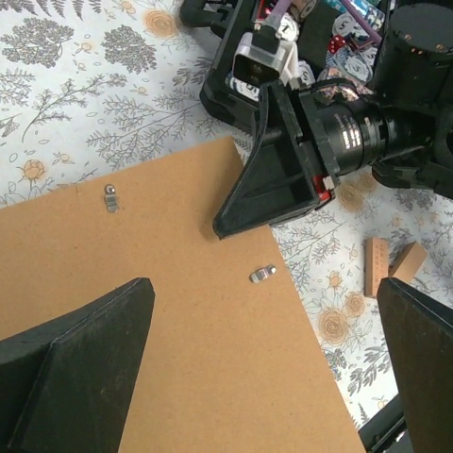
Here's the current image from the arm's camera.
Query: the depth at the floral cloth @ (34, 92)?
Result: 39.6 cm
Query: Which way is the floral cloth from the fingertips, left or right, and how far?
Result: 23.4 cm left
